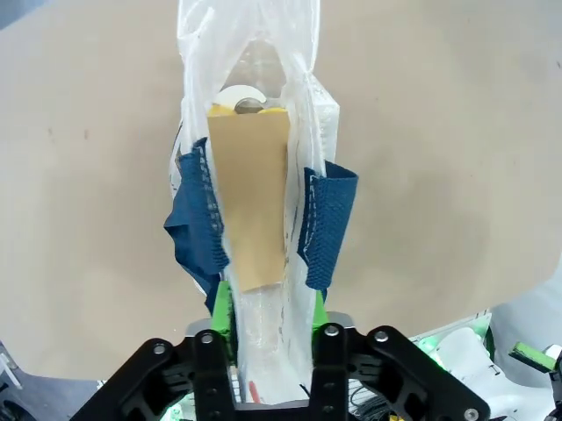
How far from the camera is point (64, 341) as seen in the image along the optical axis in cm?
42.2

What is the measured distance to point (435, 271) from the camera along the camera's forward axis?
0.468 m

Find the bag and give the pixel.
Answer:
(255, 158)

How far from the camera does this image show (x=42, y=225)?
0.354 m

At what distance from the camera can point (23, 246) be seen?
358 millimetres

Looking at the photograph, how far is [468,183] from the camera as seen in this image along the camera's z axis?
1.382 ft

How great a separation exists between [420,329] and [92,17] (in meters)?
0.687

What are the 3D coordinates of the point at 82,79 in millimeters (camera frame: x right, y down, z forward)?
(-251, -179, 301)

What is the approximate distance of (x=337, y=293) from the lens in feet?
1.490

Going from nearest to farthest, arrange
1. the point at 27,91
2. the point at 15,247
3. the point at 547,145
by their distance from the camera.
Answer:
the point at 27,91 → the point at 15,247 → the point at 547,145

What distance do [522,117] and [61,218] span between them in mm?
710

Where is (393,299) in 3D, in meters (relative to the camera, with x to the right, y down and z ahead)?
(0.169, 0.117, 0.474)

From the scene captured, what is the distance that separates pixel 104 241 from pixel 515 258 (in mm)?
691

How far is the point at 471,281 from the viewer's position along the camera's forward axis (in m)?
0.491

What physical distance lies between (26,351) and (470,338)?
996mm

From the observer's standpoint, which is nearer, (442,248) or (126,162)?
(126,162)

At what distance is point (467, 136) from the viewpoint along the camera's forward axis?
1.293 feet

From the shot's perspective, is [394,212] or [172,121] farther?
[394,212]
